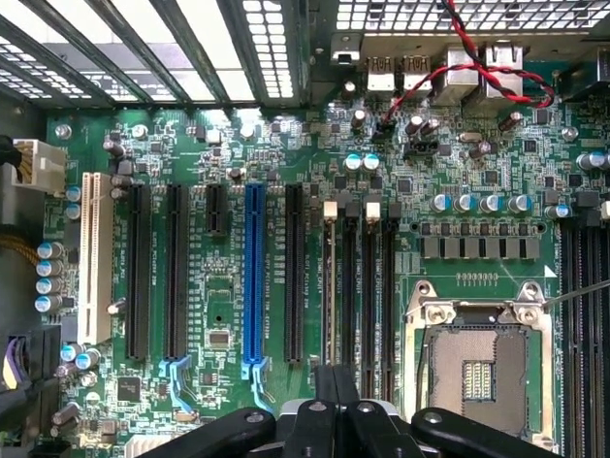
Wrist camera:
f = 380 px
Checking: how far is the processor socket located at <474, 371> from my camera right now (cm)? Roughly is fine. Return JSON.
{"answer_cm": 19}
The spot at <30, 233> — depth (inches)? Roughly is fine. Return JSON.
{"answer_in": 8}
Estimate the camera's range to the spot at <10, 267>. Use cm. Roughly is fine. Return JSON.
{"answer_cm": 19}
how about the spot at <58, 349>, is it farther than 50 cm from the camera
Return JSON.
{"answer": false}
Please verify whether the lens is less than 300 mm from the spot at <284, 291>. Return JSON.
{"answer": true}
